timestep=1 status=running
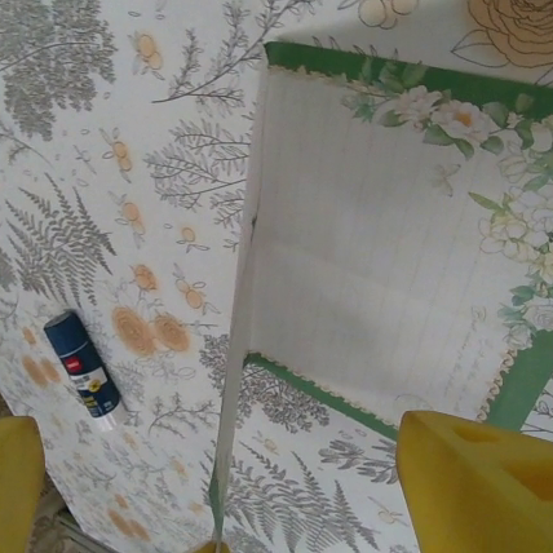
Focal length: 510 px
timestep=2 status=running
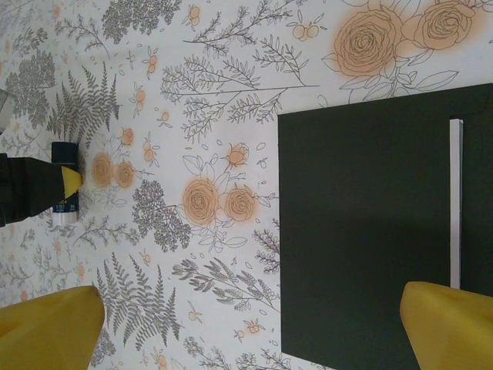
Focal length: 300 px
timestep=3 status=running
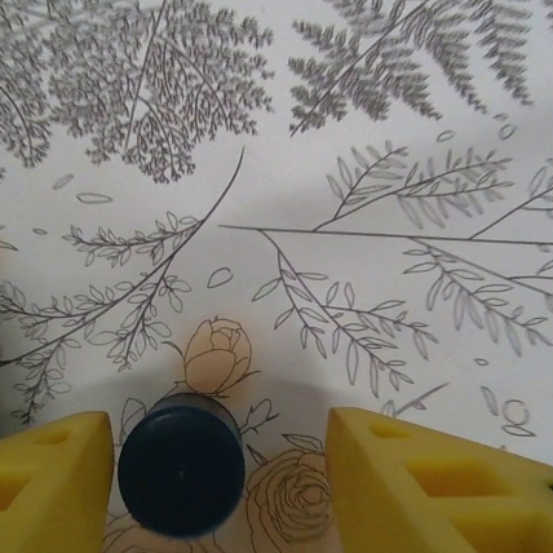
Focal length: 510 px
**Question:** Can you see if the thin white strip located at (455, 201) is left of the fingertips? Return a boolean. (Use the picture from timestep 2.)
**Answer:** false

